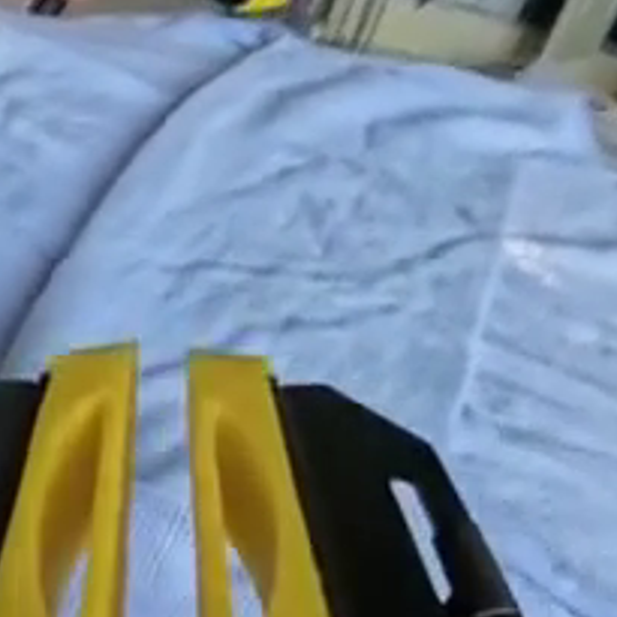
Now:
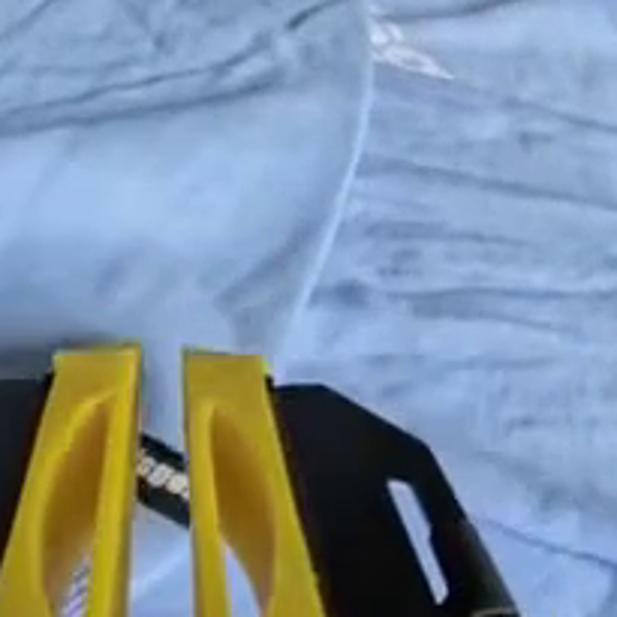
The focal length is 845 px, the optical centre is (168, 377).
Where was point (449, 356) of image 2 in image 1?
[517, 469]
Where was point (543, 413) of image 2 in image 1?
[570, 520]
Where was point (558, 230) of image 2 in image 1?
[612, 415]
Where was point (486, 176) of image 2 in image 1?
[570, 366]
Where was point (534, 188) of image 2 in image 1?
[603, 383]
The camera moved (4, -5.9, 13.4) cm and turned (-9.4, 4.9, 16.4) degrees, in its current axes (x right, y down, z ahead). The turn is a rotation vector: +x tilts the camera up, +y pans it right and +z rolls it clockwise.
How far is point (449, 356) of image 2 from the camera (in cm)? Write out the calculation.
Same point in image 1: (517, 469)
Lens distortion: too large to triangulate
Depth ≈ 27.2 cm
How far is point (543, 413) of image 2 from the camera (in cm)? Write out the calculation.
Same point in image 1: (570, 520)
Lens distortion: too large to triangulate
Depth ≈ 26.1 cm
